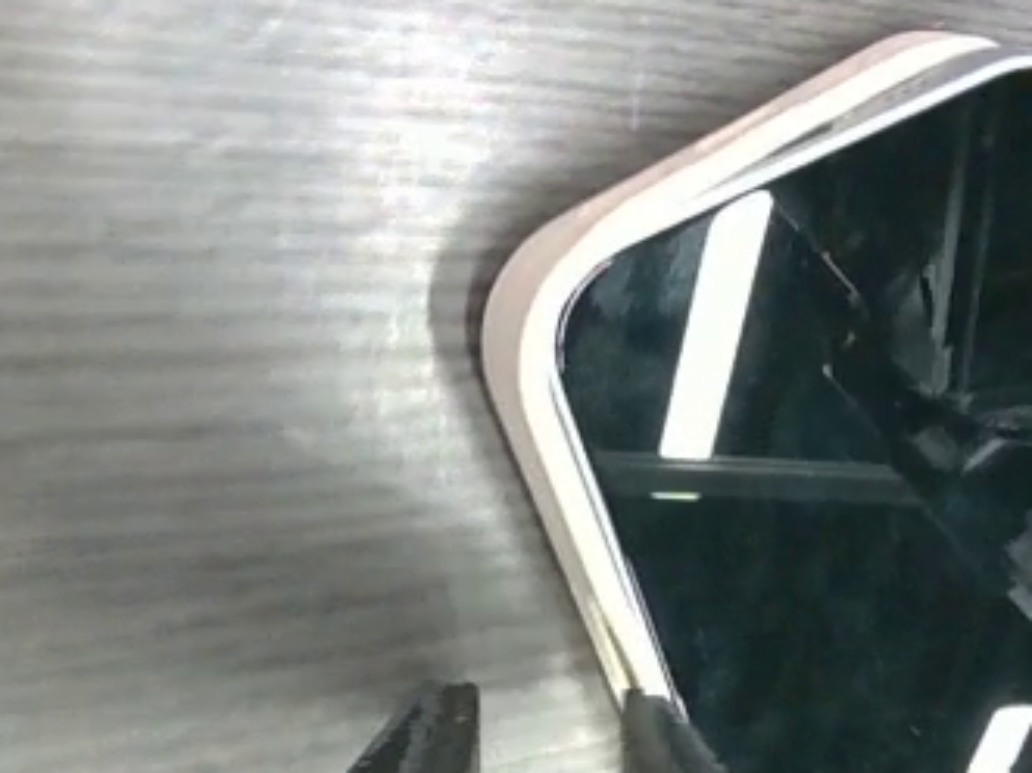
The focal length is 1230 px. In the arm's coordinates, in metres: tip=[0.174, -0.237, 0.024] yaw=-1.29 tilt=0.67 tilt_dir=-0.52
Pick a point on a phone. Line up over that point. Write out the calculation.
Phone: at (796, 369)
Spot straight below the gripper: (506, 683)
Error right in the picture ≈ 0.030 m
Error up in the picture ≈ 0.041 m
Picture right, in the arm's axes = (cos(yaw), sin(yaw)) = (cos(-1.29), sin(-1.29)) = (0.277, -0.961)
Picture up, in the arm's axes = (-sin(yaw), cos(yaw)) = (0.961, 0.277)
Move = error right × picture right + error up × picture up = 0.030 × (0.277, -0.961) + 0.041 × (0.961, 0.277) = (0.048, -0.017) m
Target = tip + move = (0.174, -0.237) + (0.048, -0.017) = (0.222, -0.254) m
Distance to move = √(0.048² + (-0.017)²) = 0.051 m
Lined up to begin with (within 0.02 m)? 0.051 ≥ 0.02, so no
